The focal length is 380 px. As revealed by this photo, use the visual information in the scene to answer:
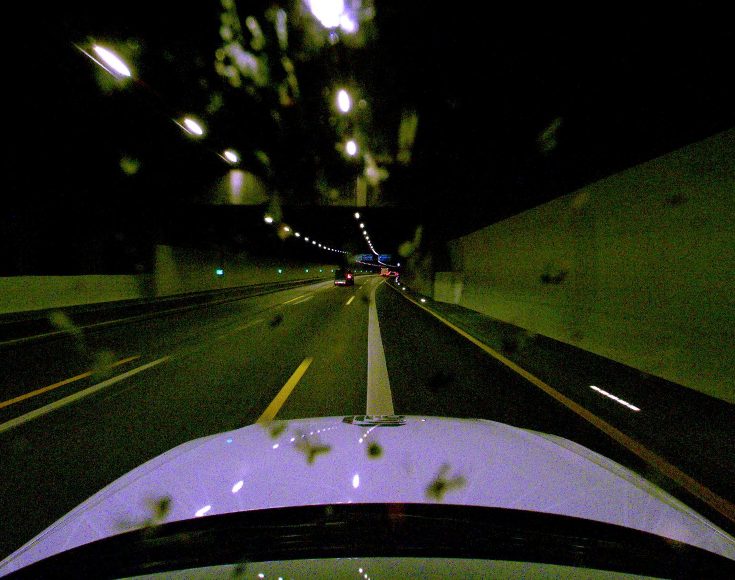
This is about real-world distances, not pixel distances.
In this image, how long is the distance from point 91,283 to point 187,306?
5.86 metres

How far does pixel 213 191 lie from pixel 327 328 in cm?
1444

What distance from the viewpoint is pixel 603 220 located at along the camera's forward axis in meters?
6.63

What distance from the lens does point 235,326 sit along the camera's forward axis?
11.0 meters

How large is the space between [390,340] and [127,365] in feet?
16.2

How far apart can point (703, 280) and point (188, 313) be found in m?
14.5

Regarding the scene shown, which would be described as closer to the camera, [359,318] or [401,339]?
[401,339]

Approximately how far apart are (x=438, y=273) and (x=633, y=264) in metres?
13.5

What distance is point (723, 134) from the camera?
4135 millimetres

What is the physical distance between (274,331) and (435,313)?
6.38m

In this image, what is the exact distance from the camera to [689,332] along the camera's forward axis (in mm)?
4918

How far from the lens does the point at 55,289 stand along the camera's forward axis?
15.5m

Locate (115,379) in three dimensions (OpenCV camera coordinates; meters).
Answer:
(-3.62, 1.26, 5.61)

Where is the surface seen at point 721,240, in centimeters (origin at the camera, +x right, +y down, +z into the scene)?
(416, -58, 449)

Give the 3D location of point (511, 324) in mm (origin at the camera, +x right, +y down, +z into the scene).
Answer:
(3885, 906, 10474)

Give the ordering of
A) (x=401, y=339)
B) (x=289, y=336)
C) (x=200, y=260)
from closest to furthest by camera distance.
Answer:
(x=401, y=339) < (x=289, y=336) < (x=200, y=260)

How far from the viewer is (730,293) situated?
4.42m

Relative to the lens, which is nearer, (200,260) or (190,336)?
(190,336)

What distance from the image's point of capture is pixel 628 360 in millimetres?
5903

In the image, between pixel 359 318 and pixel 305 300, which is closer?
pixel 359 318

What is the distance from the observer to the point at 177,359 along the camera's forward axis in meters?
6.84

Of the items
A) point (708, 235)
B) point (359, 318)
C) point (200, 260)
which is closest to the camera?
point (708, 235)

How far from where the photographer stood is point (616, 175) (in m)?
5.98
